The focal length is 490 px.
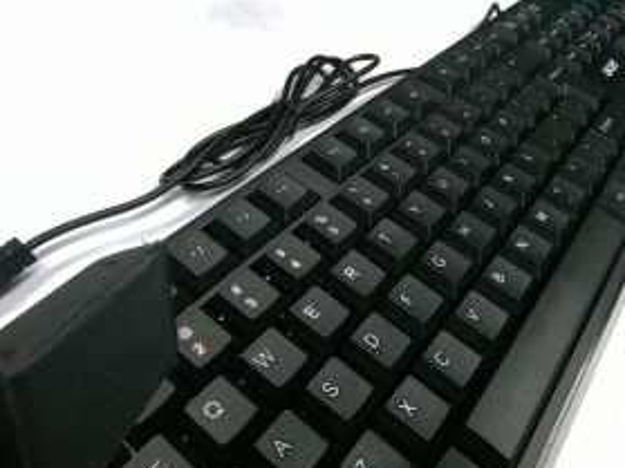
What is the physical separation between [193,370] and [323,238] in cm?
5.8

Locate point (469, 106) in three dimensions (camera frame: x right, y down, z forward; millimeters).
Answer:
(72, -59, 217)

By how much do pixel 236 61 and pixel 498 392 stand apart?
21.3 cm

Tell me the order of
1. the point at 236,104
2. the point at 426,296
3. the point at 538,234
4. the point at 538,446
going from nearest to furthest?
the point at 538,446 < the point at 426,296 < the point at 538,234 < the point at 236,104

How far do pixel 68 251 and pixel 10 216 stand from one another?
2.8 centimetres

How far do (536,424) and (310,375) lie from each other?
65mm

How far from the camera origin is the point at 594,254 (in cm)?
16.9

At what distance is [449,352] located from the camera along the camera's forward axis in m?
0.140

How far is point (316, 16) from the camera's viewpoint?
30.5 centimetres

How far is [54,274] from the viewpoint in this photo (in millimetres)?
173

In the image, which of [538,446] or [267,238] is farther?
[267,238]

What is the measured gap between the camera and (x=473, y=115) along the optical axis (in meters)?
0.213

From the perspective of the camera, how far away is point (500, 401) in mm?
132

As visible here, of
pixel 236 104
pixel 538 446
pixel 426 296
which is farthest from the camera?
pixel 236 104

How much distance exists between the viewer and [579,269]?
16.4cm

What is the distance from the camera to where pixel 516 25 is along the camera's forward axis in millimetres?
276

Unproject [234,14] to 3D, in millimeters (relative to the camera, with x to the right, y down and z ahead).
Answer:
(-47, -133, 299)

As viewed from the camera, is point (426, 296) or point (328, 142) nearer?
point (426, 296)

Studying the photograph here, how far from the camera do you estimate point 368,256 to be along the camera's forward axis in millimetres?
163

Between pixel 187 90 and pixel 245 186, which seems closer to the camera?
pixel 245 186

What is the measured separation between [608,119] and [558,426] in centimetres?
16.4

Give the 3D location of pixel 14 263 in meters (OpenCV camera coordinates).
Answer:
(-0.094, 0.009, 0.165)

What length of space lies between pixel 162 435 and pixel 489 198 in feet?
0.442
